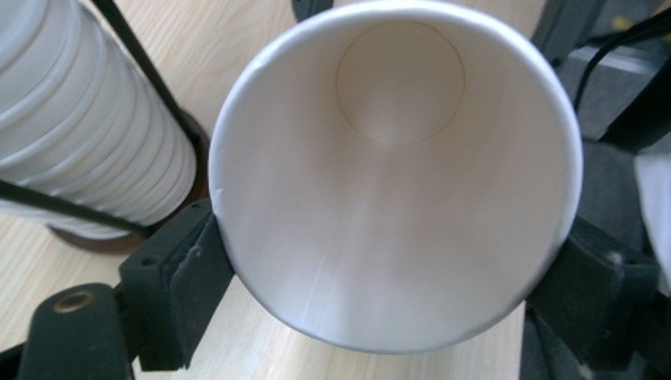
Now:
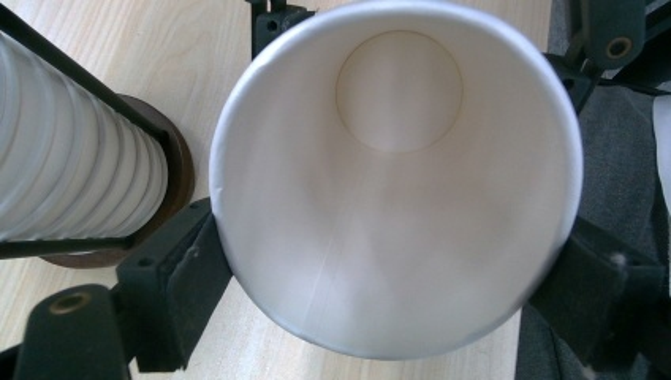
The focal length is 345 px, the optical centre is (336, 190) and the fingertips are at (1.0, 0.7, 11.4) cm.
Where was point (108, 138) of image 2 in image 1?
[155, 127]
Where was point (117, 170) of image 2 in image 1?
[157, 156]
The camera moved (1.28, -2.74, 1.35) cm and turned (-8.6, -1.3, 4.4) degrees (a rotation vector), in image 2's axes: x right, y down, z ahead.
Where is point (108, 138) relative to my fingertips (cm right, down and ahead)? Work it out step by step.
Same point in image 1: (155, 127)
Lens distortion: small
Without the rotation = (155, 127) rotated by (8.6, 1.3, -4.4) degrees = (152, 87)
Disparity in y = 87 - 138 = -51 px
Pixels from centre = 87 - 190 = -103 px
Depth = (focal length × move down - pixels from centre × move ahead) / disparity = (345 × (-2.74) - (-103) × 1.35) / (-51) = (-945.3 - (-139.05)) / (-51) = -806.25 / (-51) = 15.8 cm
Right of the camera = (x - centre x) × depth / focal length = (108 - 336) × 15.8 / 345 = -10.4 cm
Down from the camera = (y - centre y) × depth / focal length = (138 - 190) × 15.8 / 345 = -2.4 cm
From the fingertips = (right, down, depth) - fingertips = (-10.4, -2.4, 15.8) - (1.0, 0.7, 11.4) = (-11.4, -3.1, 4.4) cm
If I closed now, would that point be between the fingertips? no
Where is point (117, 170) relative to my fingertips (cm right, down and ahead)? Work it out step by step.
Same point in image 1: (157, 156)
Lens distortion: small
Without the rotation = (157, 156) rotated by (8.6, 1.3, -4.4) degrees = (159, 117)
Disparity in y = 117 - 170 = -53 px
Pixels from centre = 117 - 190 = -73 px
Depth = (focal length × move down - pixels from centre × move ahead) / disparity = (345 × (-2.74) - (-73) × 1.35) / (-53) = (-945.3 - (-98.55)) / (-53) = -846.75 / (-53) = 16.0 cm
Right of the camera = (x - centre x) × depth / focal length = (117 - 336) × 16.0 / 345 = -10.2 cm
Down from the camera = (y - centre y) × depth / focal length = (170 - 190) × 16.0 / 345 = -0.9 cm
From the fingertips = (right, down, depth) - fingertips = (-10.2, -0.9, 16.0) - (1.0, 0.7, 11.4) = (-11.2, -1.6, 4.6) cm
If I closed now, would that point be between the fingertips? no
